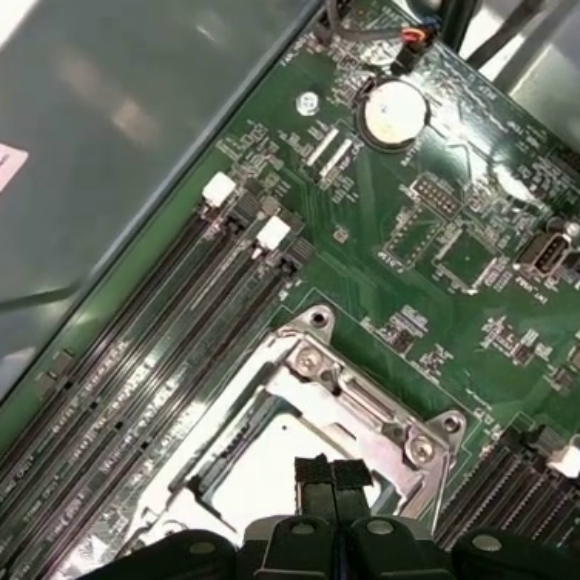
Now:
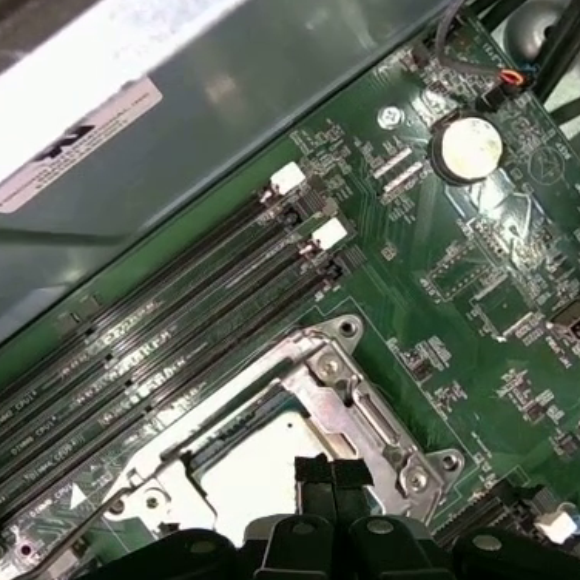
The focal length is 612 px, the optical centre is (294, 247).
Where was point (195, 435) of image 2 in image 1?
[196, 460]
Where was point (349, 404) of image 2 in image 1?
[337, 393]
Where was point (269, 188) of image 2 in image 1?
[204, 204]
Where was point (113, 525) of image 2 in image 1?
hidden
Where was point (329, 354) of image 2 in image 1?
[306, 348]
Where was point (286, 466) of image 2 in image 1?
[287, 468]
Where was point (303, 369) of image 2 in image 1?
[283, 370]
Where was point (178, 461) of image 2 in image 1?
[185, 489]
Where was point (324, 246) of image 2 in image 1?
[271, 245]
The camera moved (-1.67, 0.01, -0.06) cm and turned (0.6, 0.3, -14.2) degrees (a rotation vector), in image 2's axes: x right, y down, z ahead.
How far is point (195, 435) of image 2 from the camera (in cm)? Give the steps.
Match in image 1: (196, 460)
Lens distortion: small
With the camera's turn undone = (196, 460) rotated by (-0.6, -0.3, 14.2) degrees = (142, 436)
Disparity in x = 142 − 195 = -53 px
Pixels from centre = 142 − 294 = -152 px
Depth = (focal length × move right − pixels from centre × move ahead) / disparity = (612 × (-1.67) − (-152) × (-0.06)) / (-53) = (-1022.04 − 9.12) / (-53) = -1031.16 / (-53) = 19.5 cm
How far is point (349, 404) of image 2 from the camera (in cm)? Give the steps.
Match in image 1: (337, 393)
Lens distortion: small
With the camera's turn undone = (337, 393) rotated by (-0.6, -0.3, 14.2) degrees = (296, 405)
Disparity in x = 296 − 349 = -53 px
Pixels from centre = 296 − 294 = 2 px
Depth = (focal length × move right − pixels from centre × move ahead) / disparity = (612 × (-1.67) − 2 × (-0.06)) / (-53) = (-1022.04 − (-0.12)) / (-53) = -1021.92 / (-53) = 19.3 cm
